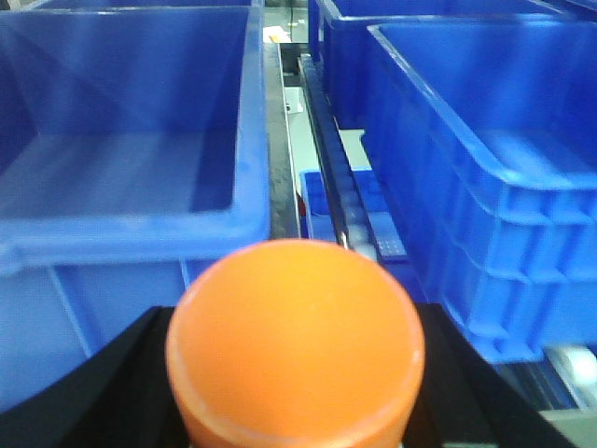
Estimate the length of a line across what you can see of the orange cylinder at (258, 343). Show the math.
Real size ≈ 4.5 cm
Opposite edges: (166, 343), (423, 343)
Size in pixels = 423 − 166 = 257 px
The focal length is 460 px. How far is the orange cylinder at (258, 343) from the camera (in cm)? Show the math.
Distance = focal length × real size ÷ size in pixels = 460 × 4.5 ÷ 257 = 8.1 cm
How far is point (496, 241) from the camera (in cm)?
29.1
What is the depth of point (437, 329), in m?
0.092
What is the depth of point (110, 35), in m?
0.575
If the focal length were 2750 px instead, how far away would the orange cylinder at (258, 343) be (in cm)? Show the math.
Distance = focal length × real size ÷ size in pixels = 2750 × 4.5 ÷ 257 = 48.2 cm
